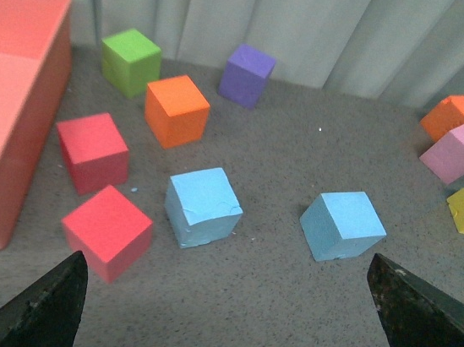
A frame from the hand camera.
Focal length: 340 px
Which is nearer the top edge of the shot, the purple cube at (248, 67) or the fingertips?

the purple cube at (248, 67)

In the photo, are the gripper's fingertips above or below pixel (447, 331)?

above

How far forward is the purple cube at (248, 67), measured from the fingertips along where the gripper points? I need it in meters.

0.444

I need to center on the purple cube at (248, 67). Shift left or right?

right

